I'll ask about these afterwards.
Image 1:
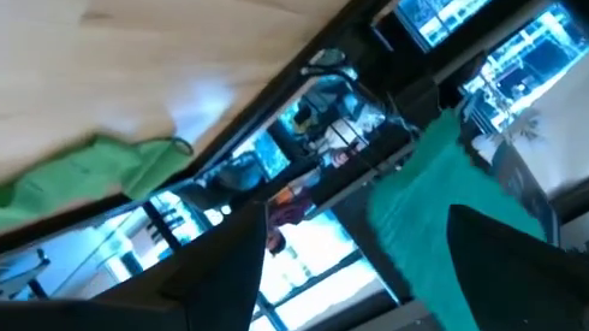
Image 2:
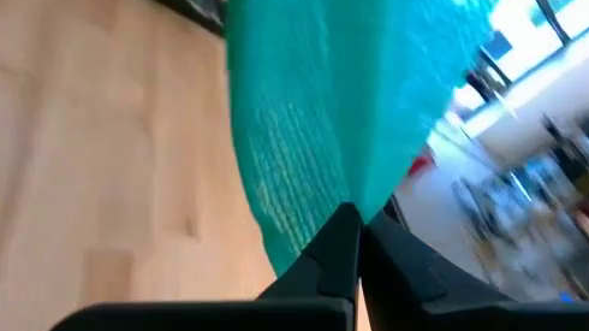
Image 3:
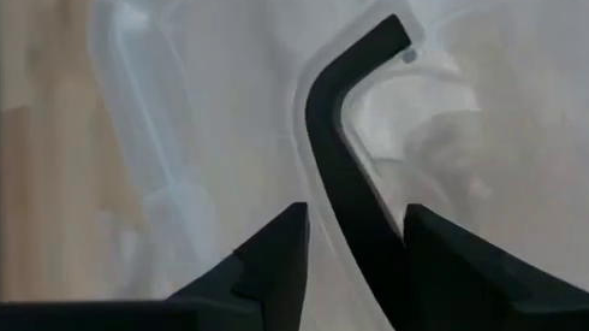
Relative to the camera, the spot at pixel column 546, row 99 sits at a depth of 0.21 m.
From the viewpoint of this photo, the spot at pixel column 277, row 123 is 0.28 m away.
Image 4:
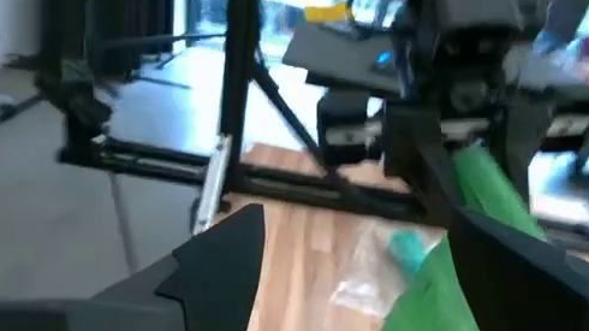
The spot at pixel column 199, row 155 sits 0.70 m from the camera.
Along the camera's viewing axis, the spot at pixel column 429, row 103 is 0.23 m out.
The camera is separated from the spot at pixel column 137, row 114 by 2.32 m.
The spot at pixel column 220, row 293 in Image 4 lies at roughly 0.08 m from the camera.
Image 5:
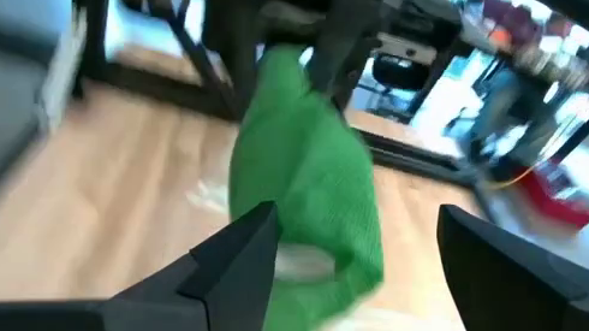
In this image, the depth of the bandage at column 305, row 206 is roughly 0.12 m.
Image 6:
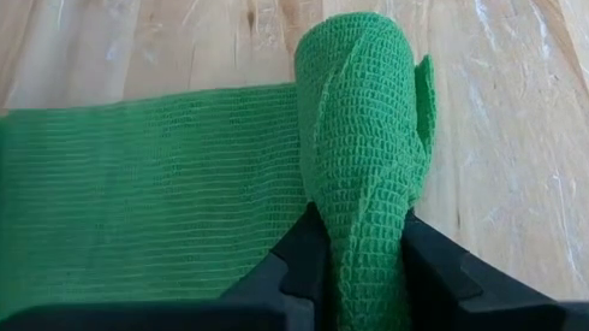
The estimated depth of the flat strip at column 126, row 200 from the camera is 0.14 m.
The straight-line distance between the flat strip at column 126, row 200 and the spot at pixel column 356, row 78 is 0.10 m.
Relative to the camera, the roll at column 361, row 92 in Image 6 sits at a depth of 0.10 m.
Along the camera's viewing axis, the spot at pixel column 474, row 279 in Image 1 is 0.09 m out.
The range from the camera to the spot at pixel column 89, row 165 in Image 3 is 0.36 m.
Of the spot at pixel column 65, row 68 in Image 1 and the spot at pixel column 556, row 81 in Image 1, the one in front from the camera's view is the spot at pixel column 65, row 68 in Image 1.
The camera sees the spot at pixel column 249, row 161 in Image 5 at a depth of 0.14 m.
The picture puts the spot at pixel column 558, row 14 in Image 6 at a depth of 0.13 m.
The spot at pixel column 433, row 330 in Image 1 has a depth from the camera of 3.39 m.
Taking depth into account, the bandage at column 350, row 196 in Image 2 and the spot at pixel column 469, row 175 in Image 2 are 3.57 m apart.
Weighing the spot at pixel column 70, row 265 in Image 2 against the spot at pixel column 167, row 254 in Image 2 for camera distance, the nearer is the spot at pixel column 70, row 265 in Image 2.
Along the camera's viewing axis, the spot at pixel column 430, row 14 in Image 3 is 0.24 m out.
